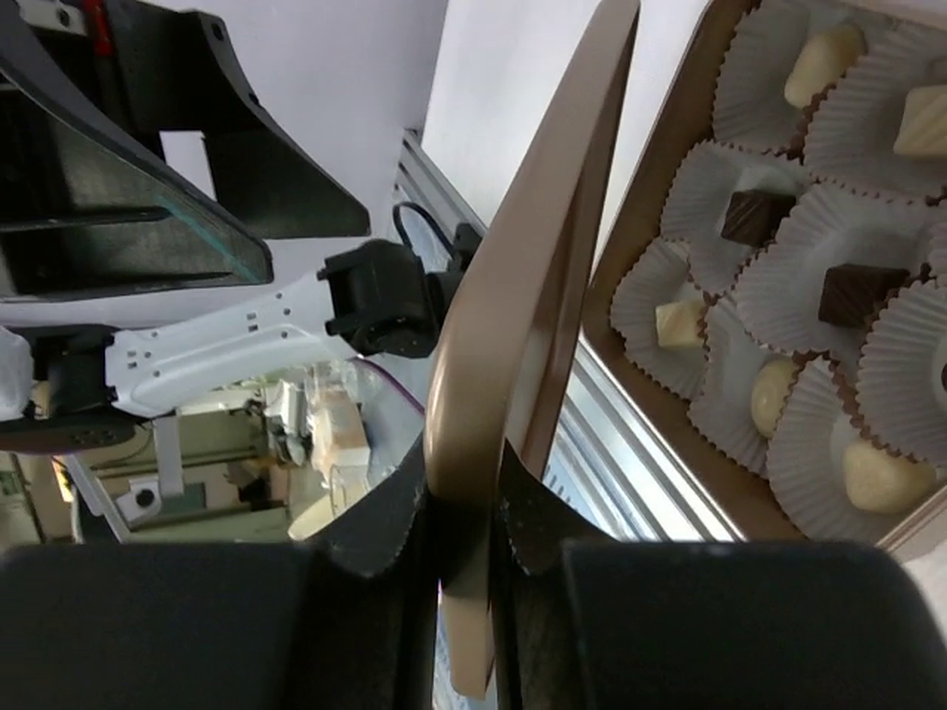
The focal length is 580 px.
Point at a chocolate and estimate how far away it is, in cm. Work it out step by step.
Pixel: (853, 287)
Opposite edges: (860, 327), (866, 266)
Size in the image = sqrt((866 - 860)^2 + (327 - 266)^2) = 61 px
Actual size ≈ 2.5 cm
Depth = focal length * actual size / size in the image = 580 * 2.5 / 61 = 23.8 cm
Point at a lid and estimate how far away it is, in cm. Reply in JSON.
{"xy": [511, 329], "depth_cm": 8.6}
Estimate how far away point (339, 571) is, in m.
0.041
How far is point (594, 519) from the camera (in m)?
0.420
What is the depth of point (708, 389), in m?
0.285
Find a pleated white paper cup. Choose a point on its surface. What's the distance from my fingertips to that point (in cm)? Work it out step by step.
Where the fingertips would meet: at (463, 437), depth ≈ 14.9 cm
Pleated white paper cup: at (855, 124), depth ≈ 22.7 cm
Ahead = object depth - fingertip depth = 22.7 - 14.9 = 7.8 cm
Right of the fingertips ≈ 15.5 cm
Down from the fingertips ≈ -11.3 cm
Straight-line distance = sqrt(ahead^2 + right^2 + down^2) = sqrt(7.8^2 + 15.5^2 + (-11.3)^2) = 20.7 cm
